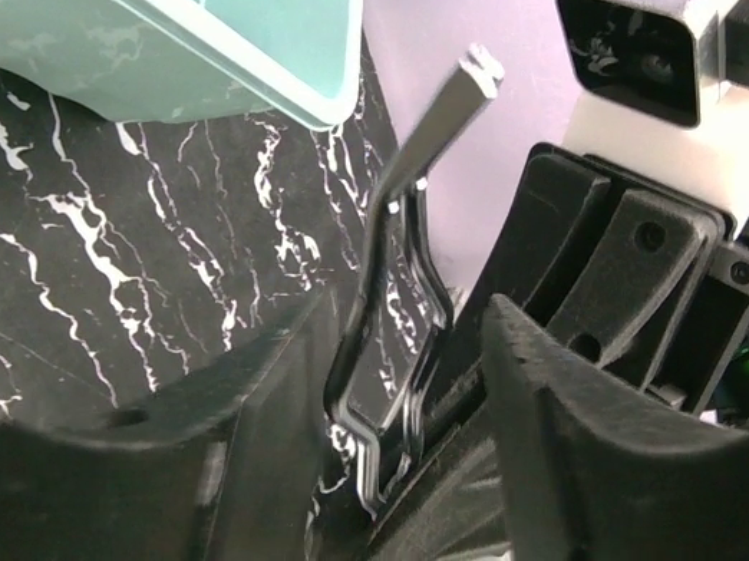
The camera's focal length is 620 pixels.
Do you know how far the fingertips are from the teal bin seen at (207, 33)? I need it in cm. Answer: 13.4 cm
